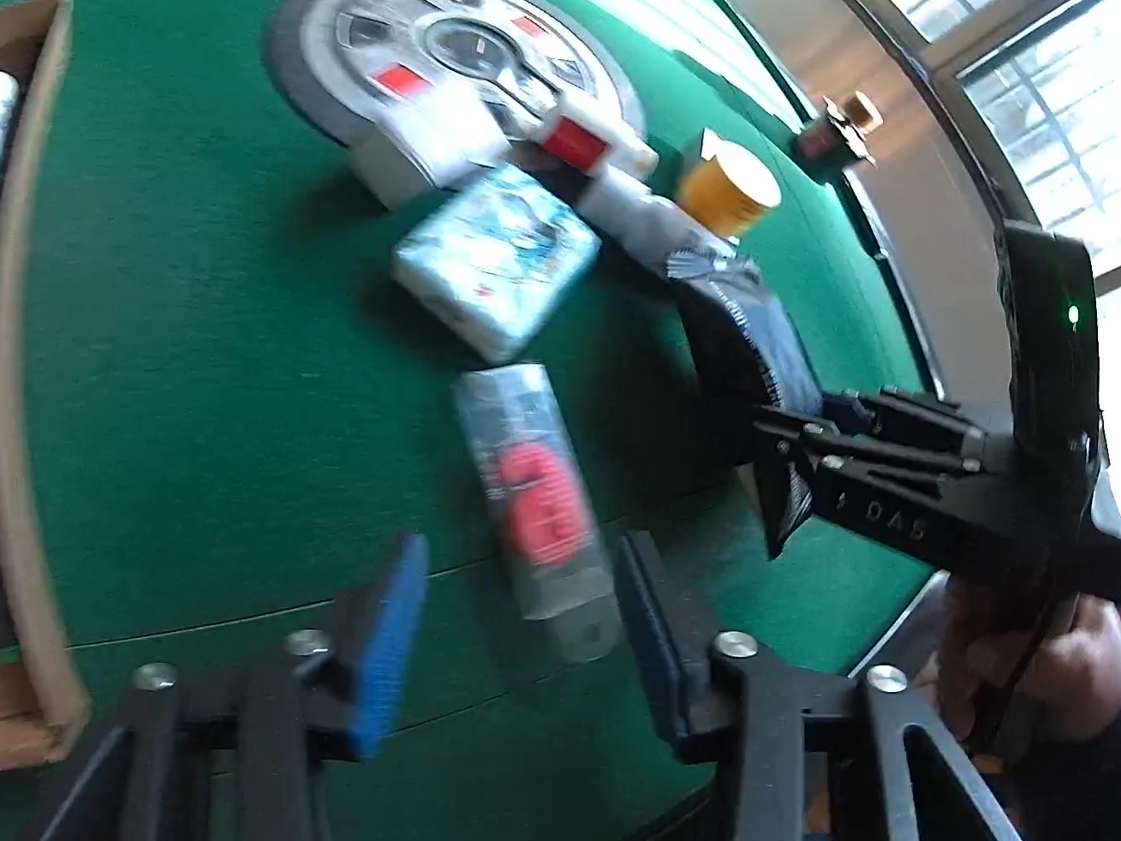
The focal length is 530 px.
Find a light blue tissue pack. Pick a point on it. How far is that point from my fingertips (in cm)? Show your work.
Where the fingertips would meet: pixel (519, 559), depth: about 13.1 cm
Light blue tissue pack: pixel (496, 259), depth: about 19.2 cm
Forward = object depth - fingertip depth = 19.2 - 13.1 = 6.1 cm
Right of the fingertips: about -0.9 cm
Down from the fingertips: about -9.5 cm
Straight-line distance = sqrt(forward^2 + right^2 + down^2) = sqrt(6.1^2 + (-0.9)^2 + (-9.5)^2) = 11.3 cm
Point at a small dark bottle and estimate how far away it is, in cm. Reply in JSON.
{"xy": [838, 128], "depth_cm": 34.5}
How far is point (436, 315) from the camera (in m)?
0.195
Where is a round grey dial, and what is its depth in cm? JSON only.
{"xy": [456, 56], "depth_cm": 24.0}
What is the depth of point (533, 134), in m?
0.225
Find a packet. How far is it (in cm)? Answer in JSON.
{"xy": [740, 340], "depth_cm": 19.4}
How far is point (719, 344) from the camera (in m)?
0.201
